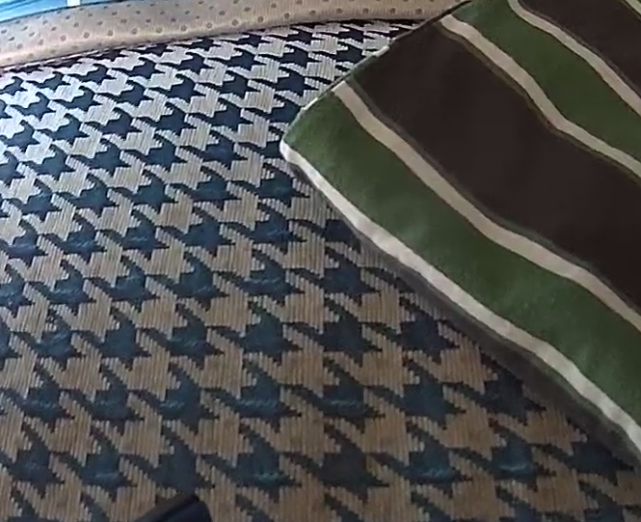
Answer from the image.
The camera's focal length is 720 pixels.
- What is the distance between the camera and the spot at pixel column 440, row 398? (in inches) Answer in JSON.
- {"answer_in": 8.4}
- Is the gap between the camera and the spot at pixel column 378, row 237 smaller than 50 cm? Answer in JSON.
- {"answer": true}
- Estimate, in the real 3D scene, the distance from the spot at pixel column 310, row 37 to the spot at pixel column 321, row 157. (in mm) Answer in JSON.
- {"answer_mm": 135}
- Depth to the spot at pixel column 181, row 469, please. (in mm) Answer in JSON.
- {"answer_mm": 205}
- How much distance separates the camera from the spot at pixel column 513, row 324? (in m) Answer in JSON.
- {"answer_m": 0.203}
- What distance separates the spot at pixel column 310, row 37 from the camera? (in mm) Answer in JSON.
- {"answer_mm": 344}
